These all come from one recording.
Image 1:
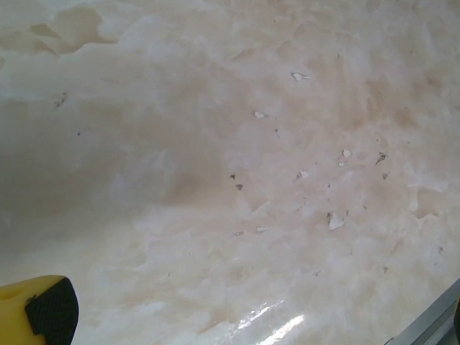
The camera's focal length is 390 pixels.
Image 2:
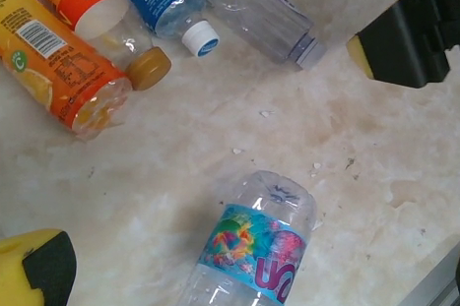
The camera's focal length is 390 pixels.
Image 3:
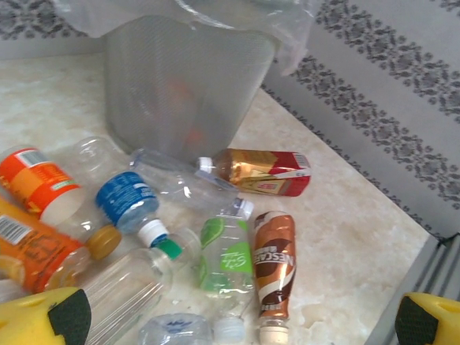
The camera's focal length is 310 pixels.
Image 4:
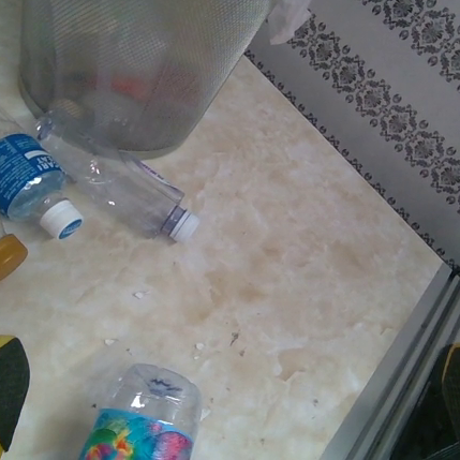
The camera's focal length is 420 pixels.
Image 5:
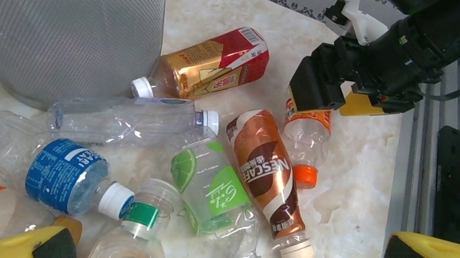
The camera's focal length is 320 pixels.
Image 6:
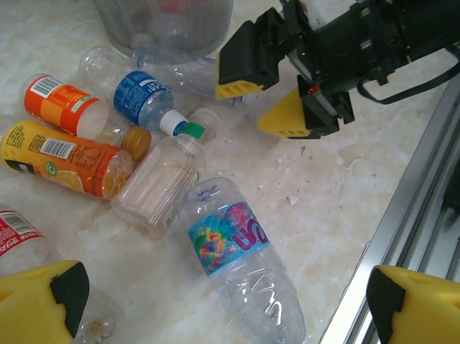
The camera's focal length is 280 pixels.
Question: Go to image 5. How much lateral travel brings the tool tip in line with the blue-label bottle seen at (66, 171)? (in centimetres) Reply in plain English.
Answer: Estimate: 14.4 cm to the left.

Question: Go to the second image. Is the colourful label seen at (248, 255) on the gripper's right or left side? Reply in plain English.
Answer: Going by the photo, left.

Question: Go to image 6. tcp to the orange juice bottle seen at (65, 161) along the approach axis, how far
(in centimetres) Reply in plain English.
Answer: About 19.7 cm.

